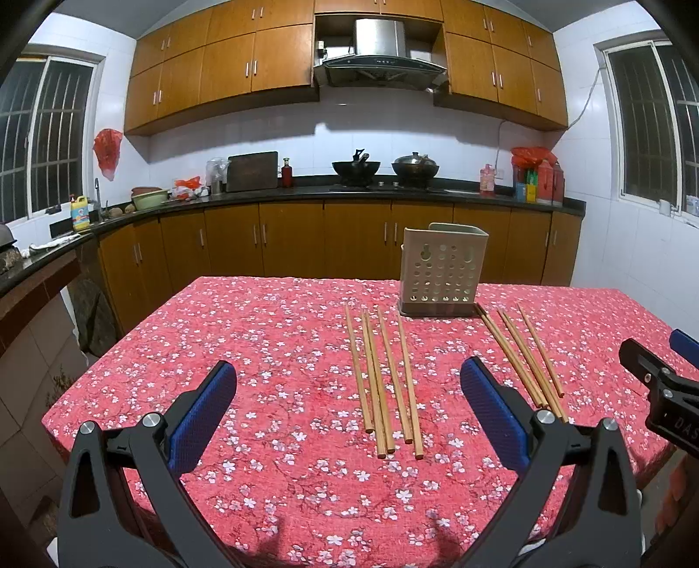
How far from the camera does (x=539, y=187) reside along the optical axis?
5.283ft

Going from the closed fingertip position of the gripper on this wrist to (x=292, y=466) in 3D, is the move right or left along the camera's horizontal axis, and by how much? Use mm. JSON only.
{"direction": "left", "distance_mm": 47}

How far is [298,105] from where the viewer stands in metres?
1.715

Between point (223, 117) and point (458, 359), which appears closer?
point (458, 359)

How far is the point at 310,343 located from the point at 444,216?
53.67 inches

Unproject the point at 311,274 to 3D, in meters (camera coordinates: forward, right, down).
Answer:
(1.612, -0.222, -0.056)

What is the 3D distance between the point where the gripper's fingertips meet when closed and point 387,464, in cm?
13.6

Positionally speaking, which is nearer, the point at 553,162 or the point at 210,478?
the point at 210,478

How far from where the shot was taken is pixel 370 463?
191mm

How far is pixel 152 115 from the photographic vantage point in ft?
4.405

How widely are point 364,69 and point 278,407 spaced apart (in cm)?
185.1

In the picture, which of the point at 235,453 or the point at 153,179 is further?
the point at 153,179

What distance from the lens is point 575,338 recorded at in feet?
1.091

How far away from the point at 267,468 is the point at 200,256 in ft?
5.507

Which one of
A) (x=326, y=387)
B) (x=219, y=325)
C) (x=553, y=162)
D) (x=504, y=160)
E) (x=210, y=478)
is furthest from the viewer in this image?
(x=504, y=160)

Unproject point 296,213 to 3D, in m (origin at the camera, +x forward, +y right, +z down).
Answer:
(1.473, -0.296, -0.401)

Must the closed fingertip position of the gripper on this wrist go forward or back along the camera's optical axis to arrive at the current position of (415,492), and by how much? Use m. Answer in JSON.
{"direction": "forward", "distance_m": 0.030}

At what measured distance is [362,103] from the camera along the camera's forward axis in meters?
1.717

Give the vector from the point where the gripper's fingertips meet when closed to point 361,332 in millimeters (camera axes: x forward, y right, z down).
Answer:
(259, 19, 37)

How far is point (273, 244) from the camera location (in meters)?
1.538

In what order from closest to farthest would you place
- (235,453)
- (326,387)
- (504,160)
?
(235,453) < (326,387) < (504,160)

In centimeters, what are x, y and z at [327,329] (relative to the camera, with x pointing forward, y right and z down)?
(39.4, -3.1, 6.8)

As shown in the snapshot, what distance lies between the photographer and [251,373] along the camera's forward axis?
0.297 m

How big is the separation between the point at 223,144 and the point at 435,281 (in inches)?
83.79

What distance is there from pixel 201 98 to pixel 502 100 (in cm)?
211.4

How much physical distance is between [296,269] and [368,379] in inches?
53.70

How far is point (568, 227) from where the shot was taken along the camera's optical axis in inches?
57.92
